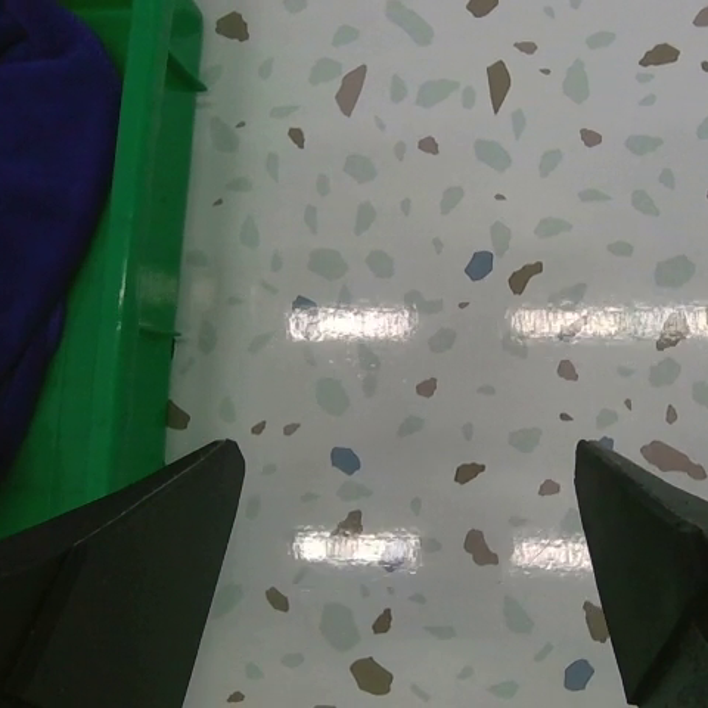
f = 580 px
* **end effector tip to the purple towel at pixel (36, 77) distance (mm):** 289
